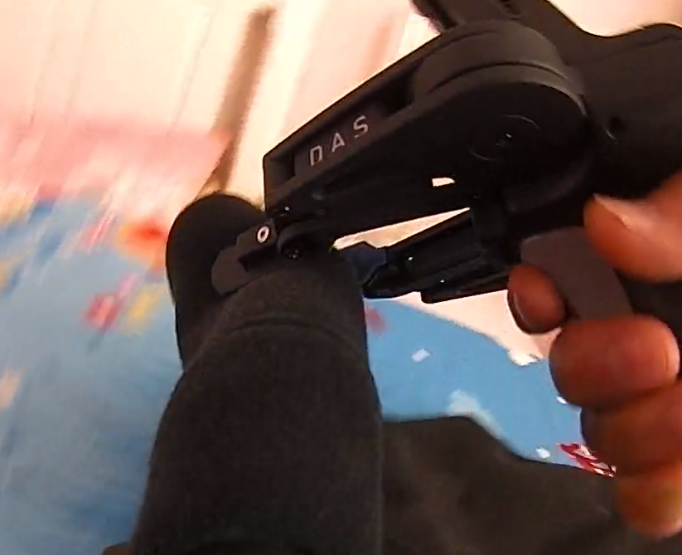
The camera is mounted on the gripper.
- camera range to point <149, 117> (mm): 889
- closest between point <554, 144> and point <452, 6>: point <554, 144>
- proximity winner point <53, 403> vs point <624, 378>: point <624, 378>
